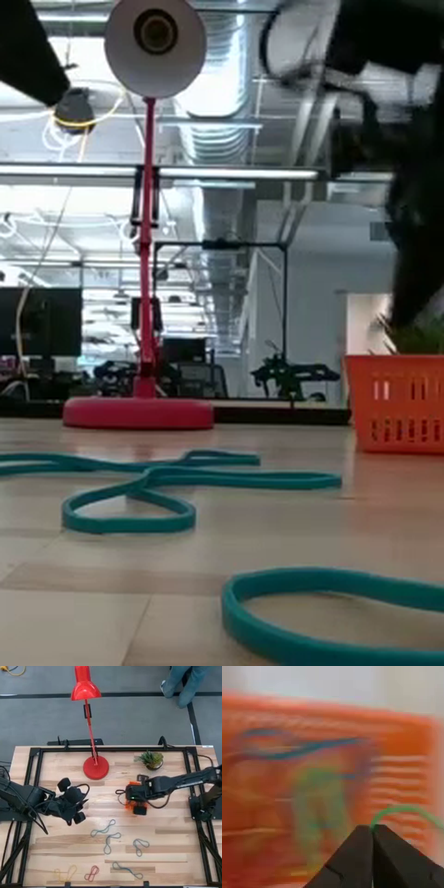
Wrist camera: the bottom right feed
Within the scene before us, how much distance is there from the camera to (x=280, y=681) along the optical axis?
20.5 cm

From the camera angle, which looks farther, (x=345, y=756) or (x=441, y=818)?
(x=441, y=818)

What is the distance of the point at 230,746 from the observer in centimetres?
19.3

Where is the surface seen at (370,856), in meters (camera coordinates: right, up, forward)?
(0.009, -0.020, 0.080)

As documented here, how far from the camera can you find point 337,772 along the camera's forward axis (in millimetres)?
214

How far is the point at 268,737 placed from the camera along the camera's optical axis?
0.20m

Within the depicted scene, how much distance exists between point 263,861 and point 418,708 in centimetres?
15.2

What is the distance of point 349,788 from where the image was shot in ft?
0.71

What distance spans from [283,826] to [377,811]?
66 millimetres

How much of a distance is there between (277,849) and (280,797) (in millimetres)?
32

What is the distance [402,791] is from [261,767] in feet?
0.33

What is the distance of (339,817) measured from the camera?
0.22 meters

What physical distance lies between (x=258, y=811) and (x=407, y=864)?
0.451ft

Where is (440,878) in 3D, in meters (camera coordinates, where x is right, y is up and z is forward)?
(0.023, -0.022, 0.068)

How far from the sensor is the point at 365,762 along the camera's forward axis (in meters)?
0.22

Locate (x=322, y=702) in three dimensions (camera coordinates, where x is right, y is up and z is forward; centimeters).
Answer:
(-0.7, 4.9, 21.4)

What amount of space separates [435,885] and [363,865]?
0.055 feet

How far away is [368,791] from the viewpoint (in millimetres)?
223

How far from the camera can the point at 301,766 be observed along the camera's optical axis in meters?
0.21

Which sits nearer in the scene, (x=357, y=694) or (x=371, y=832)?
(x=371, y=832)

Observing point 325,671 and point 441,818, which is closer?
point 325,671

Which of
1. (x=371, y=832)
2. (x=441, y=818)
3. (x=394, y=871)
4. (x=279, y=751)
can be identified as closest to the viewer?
(x=394, y=871)

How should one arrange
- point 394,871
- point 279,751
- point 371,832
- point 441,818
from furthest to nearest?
1. point 441,818
2. point 279,751
3. point 371,832
4. point 394,871
